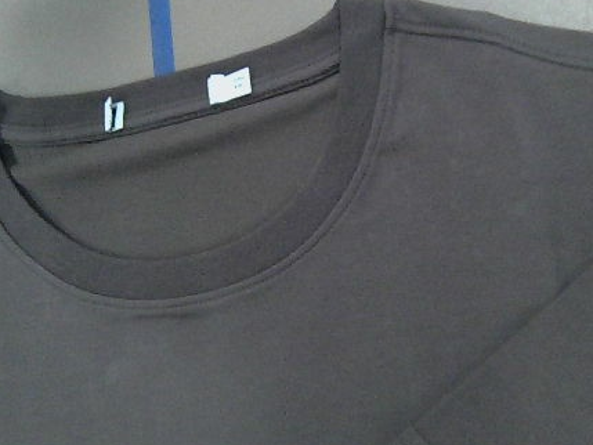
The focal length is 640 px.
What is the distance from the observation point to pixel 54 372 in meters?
0.275

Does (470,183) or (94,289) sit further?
(94,289)

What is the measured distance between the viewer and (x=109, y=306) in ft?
0.898

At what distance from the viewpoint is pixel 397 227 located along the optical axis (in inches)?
9.75

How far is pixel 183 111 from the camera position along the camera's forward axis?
10.94 inches

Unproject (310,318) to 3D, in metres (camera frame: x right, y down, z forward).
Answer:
(0.005, 0.038, 0.251)

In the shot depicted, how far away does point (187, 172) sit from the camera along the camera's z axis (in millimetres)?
275

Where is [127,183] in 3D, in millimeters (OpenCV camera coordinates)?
(-74, -17, 281)

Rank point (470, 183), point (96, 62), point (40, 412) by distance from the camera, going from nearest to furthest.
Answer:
1. point (470, 183)
2. point (40, 412)
3. point (96, 62)

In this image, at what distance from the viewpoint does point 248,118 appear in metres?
0.271

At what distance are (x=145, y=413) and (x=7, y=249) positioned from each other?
9.9 centimetres

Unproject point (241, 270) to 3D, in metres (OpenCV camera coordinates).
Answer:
(-0.023, 0.019, 0.261)

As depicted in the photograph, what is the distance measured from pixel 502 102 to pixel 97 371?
19.7cm

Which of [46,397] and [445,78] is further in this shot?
[46,397]

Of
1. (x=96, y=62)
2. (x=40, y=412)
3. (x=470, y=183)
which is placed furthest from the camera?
(x=96, y=62)

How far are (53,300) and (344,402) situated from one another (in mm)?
135

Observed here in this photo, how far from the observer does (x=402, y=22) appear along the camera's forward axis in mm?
258

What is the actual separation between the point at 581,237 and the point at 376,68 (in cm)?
10.2

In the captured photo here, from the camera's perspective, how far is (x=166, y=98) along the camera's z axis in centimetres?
28.1

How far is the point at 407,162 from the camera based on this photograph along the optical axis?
25.1 cm

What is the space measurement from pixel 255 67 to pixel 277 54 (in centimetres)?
1.1

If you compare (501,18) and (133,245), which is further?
(133,245)

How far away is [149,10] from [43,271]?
0.127 meters
